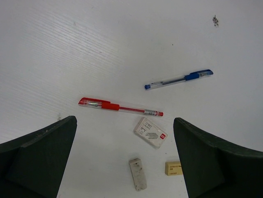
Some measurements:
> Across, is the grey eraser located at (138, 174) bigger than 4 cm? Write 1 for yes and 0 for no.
0
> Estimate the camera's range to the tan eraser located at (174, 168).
Approximately 29.7 cm.
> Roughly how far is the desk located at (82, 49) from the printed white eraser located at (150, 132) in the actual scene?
Just about 17.8 cm.
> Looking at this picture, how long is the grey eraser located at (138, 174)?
It's 5.6 cm long.
